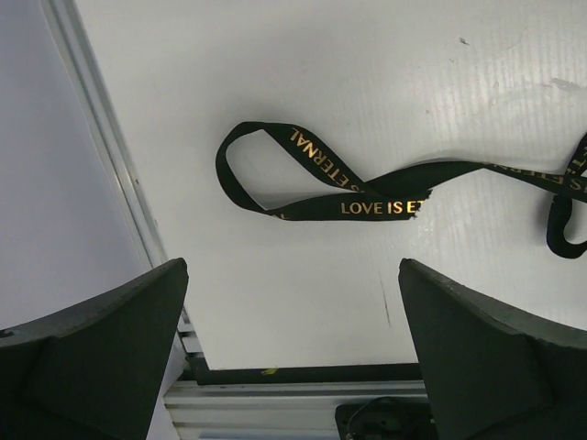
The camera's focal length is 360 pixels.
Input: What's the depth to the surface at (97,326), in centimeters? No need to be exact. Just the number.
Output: 8
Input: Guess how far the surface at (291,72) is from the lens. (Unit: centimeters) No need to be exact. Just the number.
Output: 28
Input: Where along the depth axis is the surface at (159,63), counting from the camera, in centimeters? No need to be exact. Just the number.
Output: 30
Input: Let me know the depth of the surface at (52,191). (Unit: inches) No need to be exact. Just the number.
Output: 13
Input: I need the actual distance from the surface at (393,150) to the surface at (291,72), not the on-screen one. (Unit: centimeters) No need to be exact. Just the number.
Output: 10
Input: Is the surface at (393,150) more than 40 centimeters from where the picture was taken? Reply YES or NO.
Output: NO
